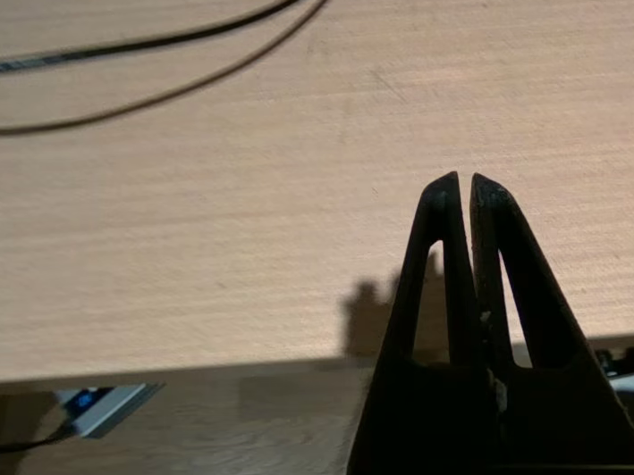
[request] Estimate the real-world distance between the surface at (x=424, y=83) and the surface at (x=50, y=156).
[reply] 8 inches
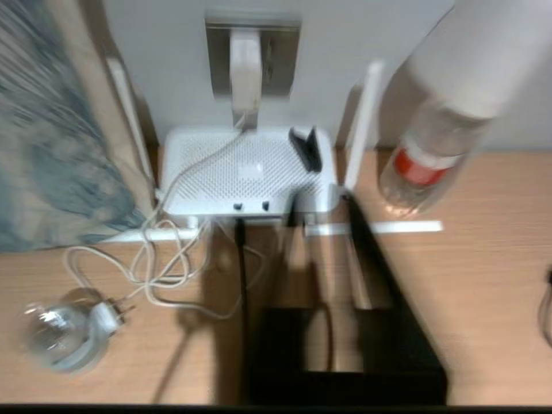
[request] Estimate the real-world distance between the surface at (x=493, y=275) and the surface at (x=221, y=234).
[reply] 13 inches
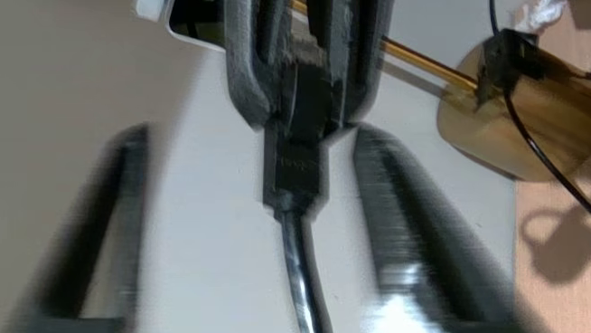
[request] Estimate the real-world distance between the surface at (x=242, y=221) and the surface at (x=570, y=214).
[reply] 13 inches
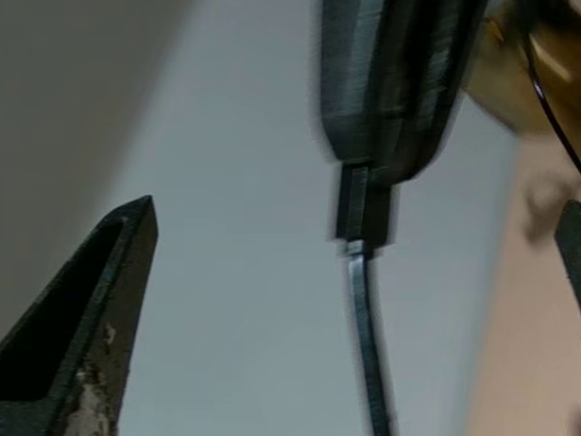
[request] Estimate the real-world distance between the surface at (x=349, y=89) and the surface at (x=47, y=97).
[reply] 15 inches
